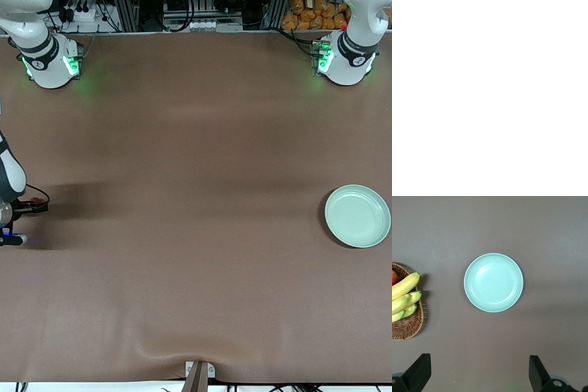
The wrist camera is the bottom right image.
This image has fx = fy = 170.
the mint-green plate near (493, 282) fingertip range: 17.1 inches
